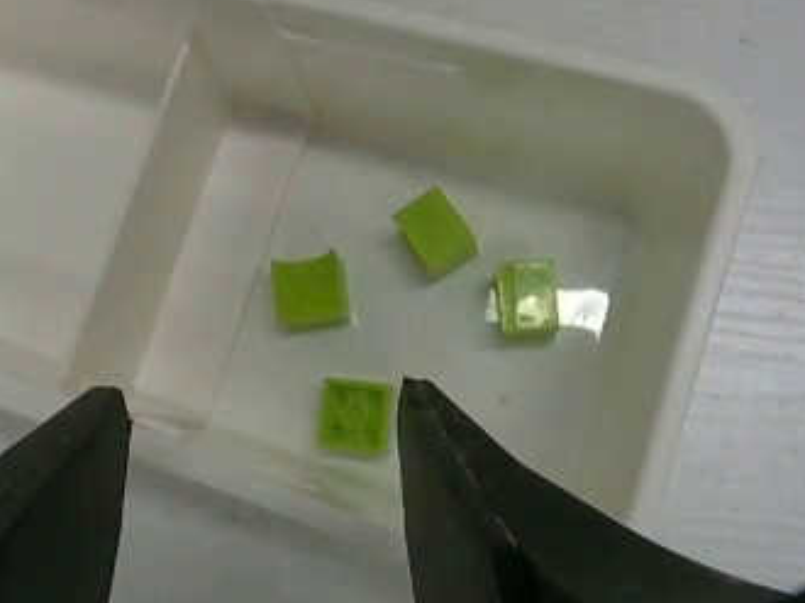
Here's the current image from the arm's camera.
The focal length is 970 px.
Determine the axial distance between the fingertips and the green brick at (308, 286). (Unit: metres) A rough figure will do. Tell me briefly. 0.07 m from the fingertips.
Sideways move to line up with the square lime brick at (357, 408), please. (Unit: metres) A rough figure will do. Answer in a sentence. My estimate is 0.02 m to the right.
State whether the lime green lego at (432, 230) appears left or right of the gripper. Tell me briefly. Going by the photo, right.
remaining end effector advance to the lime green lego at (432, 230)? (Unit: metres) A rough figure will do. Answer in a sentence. The lime green lego at (432, 230) is 0.07 m ahead.
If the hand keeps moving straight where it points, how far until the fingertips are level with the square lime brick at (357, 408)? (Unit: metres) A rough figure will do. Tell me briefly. Around 0.04 m forward.
